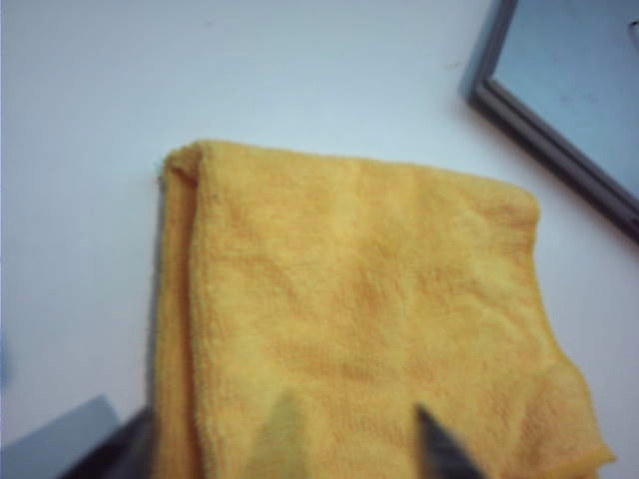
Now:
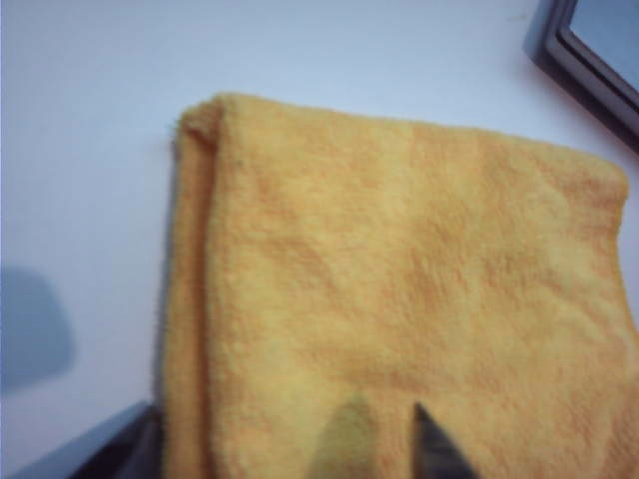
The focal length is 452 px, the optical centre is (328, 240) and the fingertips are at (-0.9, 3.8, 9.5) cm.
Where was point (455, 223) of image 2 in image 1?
[394, 242]
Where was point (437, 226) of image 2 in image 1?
[379, 244]
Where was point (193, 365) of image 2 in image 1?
[179, 359]
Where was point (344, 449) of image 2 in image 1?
[303, 427]
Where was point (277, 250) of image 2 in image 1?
[246, 266]
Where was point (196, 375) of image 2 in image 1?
[182, 367]
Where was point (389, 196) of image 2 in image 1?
[340, 220]
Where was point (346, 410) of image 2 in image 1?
[305, 395]
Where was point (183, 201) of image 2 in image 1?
[169, 225]
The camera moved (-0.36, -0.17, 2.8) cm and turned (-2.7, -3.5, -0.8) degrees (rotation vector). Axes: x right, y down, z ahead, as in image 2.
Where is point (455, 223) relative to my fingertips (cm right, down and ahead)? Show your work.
In image 1: (394, 242)
Lens distortion: small
With the camera's turn undone = (394, 242) rotated by (2.7, 3.5, 0.8) degrees = (423, 222)
Disparity in x = 423 − 455 = -32 px
Pixels from centre = 423 − 328 = 95 px
Depth = (focal length × move right − pixels from centre × move ahead) / disparity = (452 × (-0.36) − 95 × 2.8) / (-32) = (-162.72 − 266) / (-32) = -428.72 / (-32) = 13.4 cm
Right of the camera = (x − centre x) × depth / focal length = (455 − 328) × 13.4 / 452 = 3.8 cm
Down from the camera = (y − centre y) × depth / focal length = (223 − 240) × 13.4 / 452 = -0.5 cm
From the fingertips = (right, down, depth) − fingertips = (3.8, -0.5, 13.4) − (-0.9, 3.8, 9.5) = (4.7, -4.3, 3.9) cm
Between the fingers? no
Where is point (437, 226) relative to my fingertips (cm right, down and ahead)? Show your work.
In image 1: (379, 244)
Lens distortion: small
With the camera's turn undone = (379, 244) rotated by (2.7, 3.5, 0.8) degrees = (407, 224)
Disparity in x = 407 − 437 = -30 px
Pixels from centre = 407 − 328 = 79 px
Depth = (focal length × move right − pixels from centre × move ahead) / disparity = (452 × (-0.36) − 79 × 2.8) / (-30) = (-162.72 − 221.2) / (-30) = -383.92 / (-30) = 12.8 cm
Right of the camera = (x − centre x) × depth / focal length = (437 − 328) × 12.8 / 452 = 3.1 cm
Down from the camera = (y − centre y) × depth / focal length = (226 − 240) × 12.8 / 452 = -0.4 cm
From the fingertips = (right, down, depth) − fingertips = (3.1, -0.4, 12.8) − (-0.9, 3.8, 9.5) = (4.0, -4.2, 3.3) cm
Between the fingers? no
